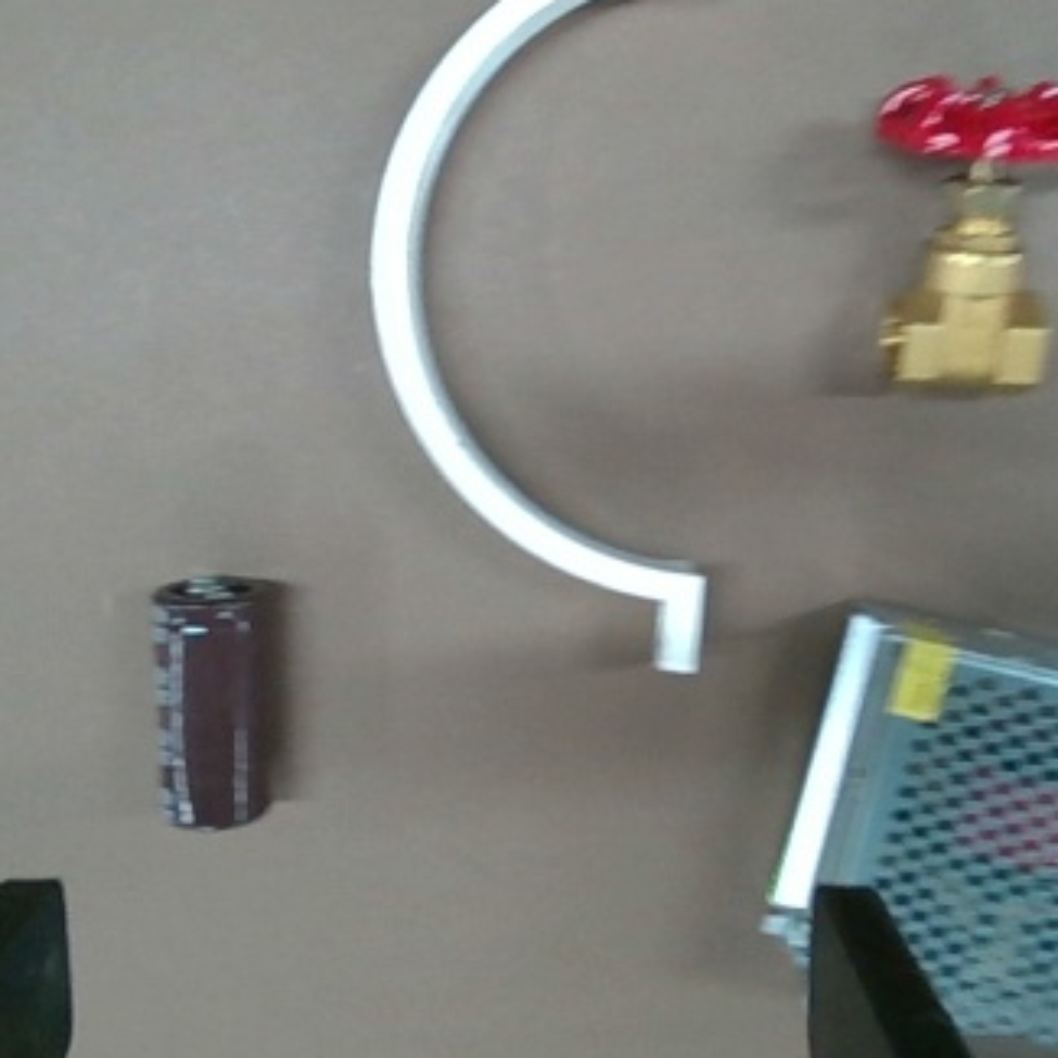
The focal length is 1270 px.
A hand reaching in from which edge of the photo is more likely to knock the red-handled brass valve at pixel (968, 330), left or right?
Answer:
right
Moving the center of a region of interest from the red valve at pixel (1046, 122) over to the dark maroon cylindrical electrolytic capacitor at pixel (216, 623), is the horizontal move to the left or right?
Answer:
left
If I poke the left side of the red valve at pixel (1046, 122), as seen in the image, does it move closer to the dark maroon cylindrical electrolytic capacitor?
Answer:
no
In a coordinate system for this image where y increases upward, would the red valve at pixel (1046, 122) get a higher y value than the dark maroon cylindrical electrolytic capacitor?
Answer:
yes
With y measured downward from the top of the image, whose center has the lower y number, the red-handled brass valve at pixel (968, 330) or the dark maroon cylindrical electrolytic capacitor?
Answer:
the red-handled brass valve
